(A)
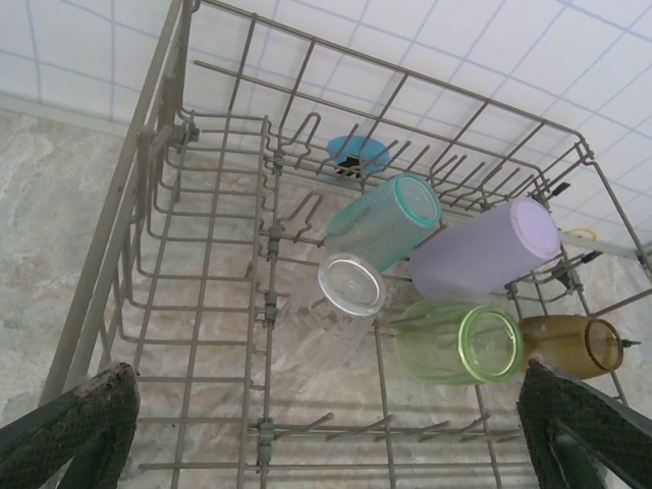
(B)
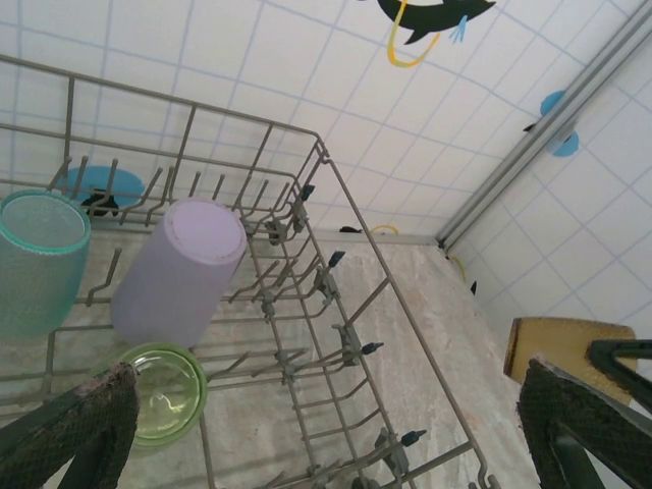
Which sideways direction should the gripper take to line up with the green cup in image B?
left
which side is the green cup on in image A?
right
